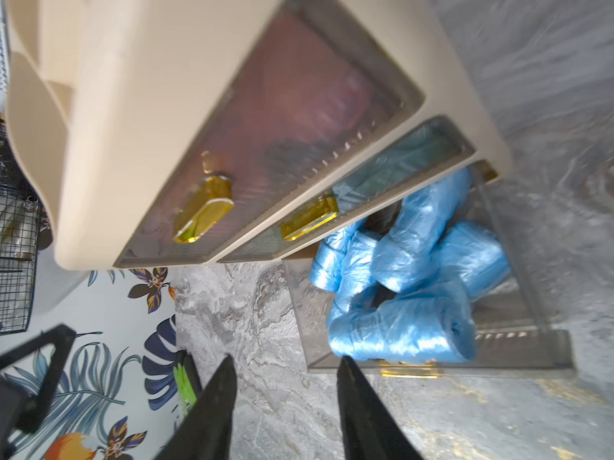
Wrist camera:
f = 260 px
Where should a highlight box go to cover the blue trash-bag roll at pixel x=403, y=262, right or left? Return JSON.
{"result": "right"}
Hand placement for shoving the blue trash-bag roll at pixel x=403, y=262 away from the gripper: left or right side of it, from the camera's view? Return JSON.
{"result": "left"}
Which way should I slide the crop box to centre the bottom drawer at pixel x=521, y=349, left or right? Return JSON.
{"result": "right"}
